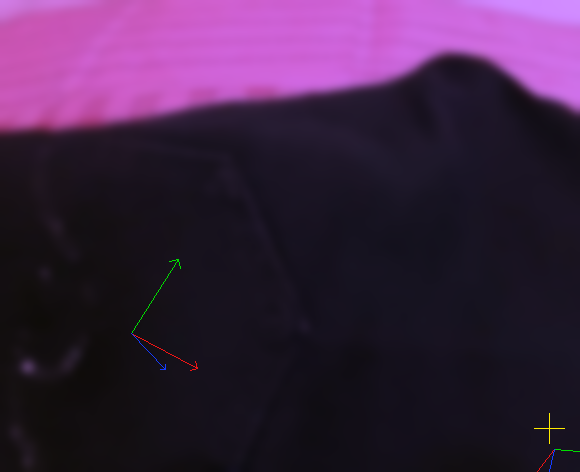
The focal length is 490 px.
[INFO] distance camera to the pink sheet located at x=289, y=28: 26.1 cm
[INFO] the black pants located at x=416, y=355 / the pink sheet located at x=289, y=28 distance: 20.5 cm
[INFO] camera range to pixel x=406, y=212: 15.2 cm
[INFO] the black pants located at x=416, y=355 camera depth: 12.6 cm
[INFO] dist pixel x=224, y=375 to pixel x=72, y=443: 4.6 cm
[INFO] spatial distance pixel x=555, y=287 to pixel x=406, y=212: 5.3 cm
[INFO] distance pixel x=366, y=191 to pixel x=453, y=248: 3.3 cm
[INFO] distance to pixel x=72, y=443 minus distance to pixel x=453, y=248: -3.3 cm
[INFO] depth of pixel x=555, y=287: 13.8 cm
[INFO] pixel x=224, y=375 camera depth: 12.3 cm
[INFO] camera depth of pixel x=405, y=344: 12.8 cm
